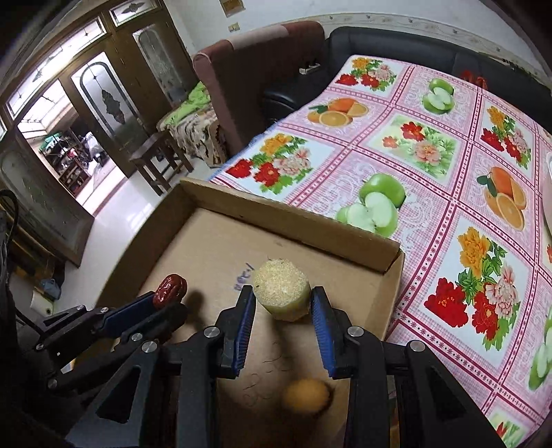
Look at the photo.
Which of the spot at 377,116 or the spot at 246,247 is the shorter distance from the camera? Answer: the spot at 246,247
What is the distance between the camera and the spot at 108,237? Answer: 66.0 inches
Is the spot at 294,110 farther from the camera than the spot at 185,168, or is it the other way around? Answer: the spot at 185,168
